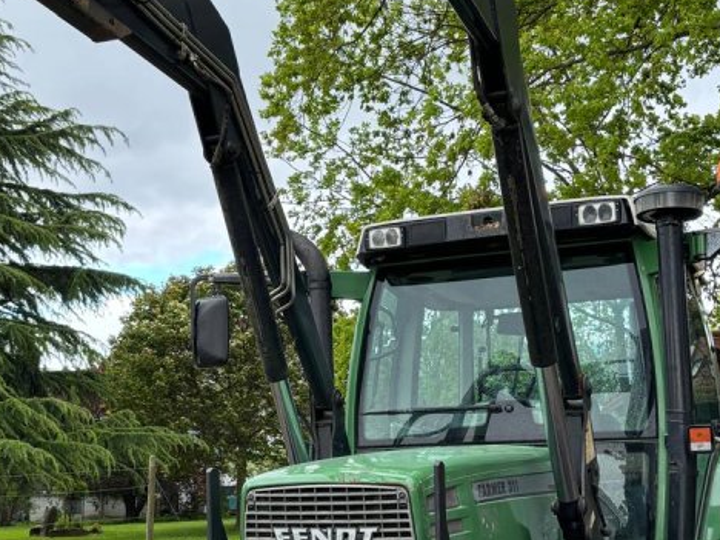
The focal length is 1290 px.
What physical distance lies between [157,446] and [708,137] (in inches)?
824

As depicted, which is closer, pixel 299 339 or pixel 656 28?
pixel 299 339

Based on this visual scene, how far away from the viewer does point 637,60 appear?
1666 cm

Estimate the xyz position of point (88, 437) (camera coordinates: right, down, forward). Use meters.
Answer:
(-7.06, 4.36, 33.15)

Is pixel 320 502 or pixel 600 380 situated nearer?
pixel 320 502

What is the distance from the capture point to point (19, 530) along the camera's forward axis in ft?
140

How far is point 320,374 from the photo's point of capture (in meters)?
5.44

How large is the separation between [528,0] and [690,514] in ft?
46.0

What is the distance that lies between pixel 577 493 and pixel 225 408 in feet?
119

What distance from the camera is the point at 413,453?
4.54m

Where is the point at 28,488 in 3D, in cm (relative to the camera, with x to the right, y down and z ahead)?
(-829, 546, 3174)

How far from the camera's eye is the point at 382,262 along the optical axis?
567 centimetres

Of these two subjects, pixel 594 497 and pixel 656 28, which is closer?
pixel 594 497

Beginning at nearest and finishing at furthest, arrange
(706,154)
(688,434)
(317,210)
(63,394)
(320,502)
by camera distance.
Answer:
(320,502) < (688,434) < (706,154) < (317,210) < (63,394)

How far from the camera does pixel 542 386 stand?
429cm

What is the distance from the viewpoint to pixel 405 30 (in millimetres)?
18218

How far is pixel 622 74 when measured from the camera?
16693mm

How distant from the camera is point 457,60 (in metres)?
17.1

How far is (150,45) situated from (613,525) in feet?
8.38

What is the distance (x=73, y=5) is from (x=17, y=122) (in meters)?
33.9

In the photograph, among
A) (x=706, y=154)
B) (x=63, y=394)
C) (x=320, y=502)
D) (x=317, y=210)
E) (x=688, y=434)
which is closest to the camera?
(x=320, y=502)

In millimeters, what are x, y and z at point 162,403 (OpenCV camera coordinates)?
(-6251, 4227, 40459)

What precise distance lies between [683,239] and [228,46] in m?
1.92
